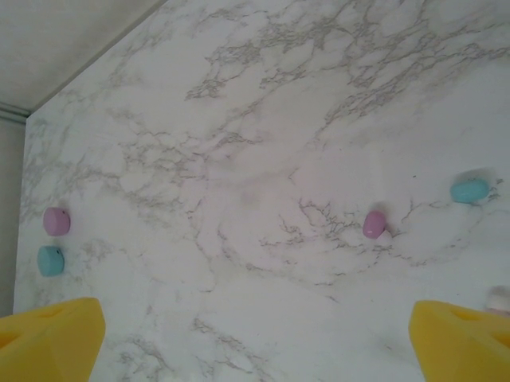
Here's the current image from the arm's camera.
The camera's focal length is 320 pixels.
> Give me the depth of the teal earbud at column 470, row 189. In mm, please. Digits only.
201
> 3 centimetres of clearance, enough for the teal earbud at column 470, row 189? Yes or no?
Yes
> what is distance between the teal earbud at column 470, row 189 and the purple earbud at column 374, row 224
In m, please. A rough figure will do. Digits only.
0.06
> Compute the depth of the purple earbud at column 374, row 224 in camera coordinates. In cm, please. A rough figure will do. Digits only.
23
